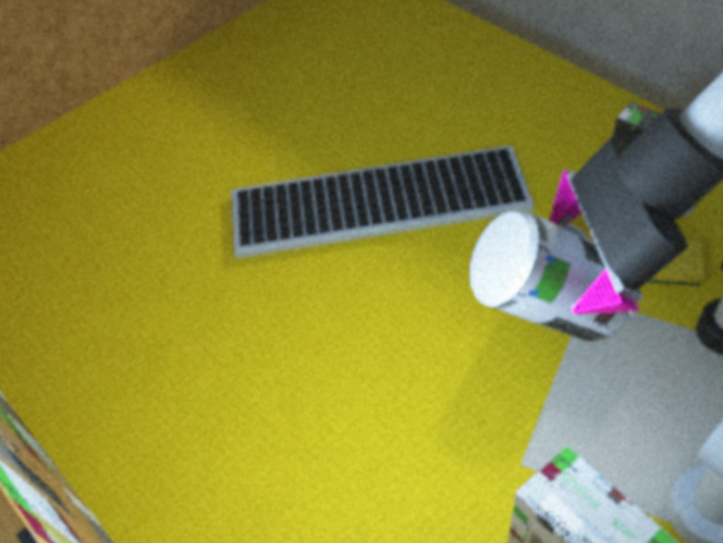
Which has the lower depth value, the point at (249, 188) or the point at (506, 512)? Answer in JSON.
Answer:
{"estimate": "point at (506, 512)"}
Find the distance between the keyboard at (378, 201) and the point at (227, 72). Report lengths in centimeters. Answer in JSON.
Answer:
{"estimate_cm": 44.6}
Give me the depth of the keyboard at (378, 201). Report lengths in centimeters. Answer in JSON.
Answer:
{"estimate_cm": 109.5}
